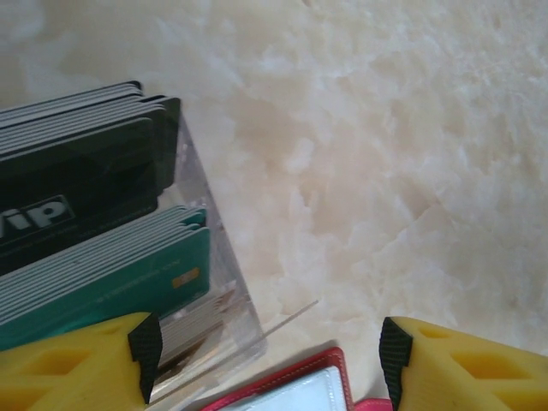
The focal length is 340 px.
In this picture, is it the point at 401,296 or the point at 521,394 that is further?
the point at 401,296

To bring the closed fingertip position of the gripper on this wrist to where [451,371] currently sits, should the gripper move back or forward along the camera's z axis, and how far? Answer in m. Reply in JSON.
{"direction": "back", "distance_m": 0.032}

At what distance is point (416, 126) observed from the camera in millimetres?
252

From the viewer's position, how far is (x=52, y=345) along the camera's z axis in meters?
0.07

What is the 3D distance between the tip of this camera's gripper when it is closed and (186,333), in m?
0.04

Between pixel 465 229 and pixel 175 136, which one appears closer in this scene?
pixel 175 136

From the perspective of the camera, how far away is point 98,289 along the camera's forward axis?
0.09 metres

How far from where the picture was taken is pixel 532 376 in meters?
0.06

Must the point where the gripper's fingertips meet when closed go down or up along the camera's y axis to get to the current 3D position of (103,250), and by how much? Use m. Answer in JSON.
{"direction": "up", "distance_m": 0.022}

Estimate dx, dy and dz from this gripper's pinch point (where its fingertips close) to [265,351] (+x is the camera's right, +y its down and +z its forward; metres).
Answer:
(-0.002, 0.044, 0.091)

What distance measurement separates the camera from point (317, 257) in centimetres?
20.4

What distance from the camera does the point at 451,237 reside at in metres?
0.26

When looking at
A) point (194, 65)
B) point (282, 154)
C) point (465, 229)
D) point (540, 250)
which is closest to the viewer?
point (194, 65)

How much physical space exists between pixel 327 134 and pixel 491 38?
22.2cm

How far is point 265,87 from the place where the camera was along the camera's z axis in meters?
0.20

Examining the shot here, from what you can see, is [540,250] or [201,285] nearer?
[201,285]

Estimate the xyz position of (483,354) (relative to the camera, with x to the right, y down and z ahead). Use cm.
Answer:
(4.5, 3.1, 7.0)

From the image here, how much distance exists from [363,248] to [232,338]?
0.333 ft

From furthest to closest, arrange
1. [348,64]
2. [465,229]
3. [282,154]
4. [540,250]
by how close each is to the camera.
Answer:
[540,250], [465,229], [348,64], [282,154]

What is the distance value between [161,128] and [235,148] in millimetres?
90

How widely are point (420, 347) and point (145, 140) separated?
86 mm

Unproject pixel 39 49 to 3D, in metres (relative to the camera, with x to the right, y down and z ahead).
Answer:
(-0.100, -0.070, 0.145)

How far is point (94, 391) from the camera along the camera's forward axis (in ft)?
0.20

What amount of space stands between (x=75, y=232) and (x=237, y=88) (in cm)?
11.8

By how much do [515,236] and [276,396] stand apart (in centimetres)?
26.4

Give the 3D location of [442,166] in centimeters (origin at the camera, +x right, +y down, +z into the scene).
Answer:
(13.6, -3.3, 26.3)

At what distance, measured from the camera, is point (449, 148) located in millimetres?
268
